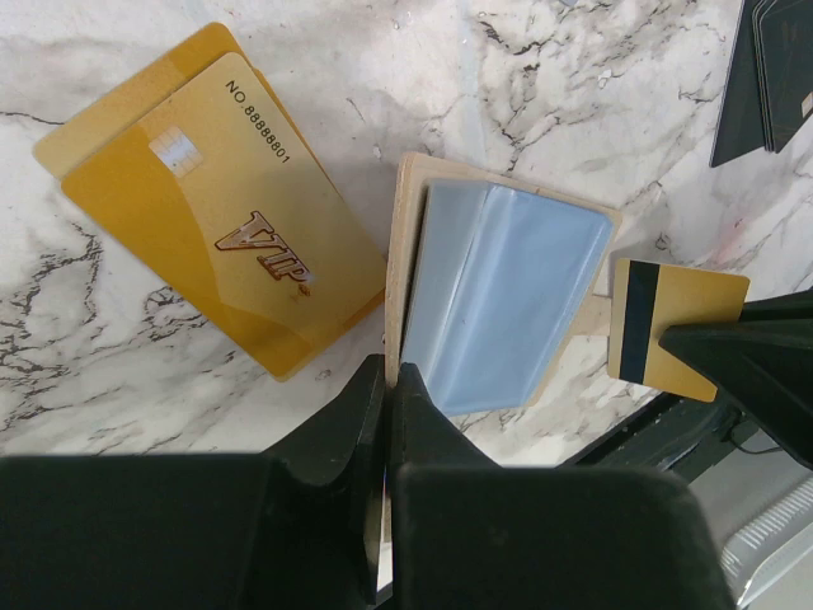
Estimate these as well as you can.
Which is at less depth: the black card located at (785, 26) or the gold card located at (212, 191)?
the gold card

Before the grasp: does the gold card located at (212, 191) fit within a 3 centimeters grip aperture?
no

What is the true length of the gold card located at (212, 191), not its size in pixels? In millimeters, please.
around 87 millimeters

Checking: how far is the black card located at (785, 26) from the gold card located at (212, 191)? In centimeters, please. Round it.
around 26 centimeters

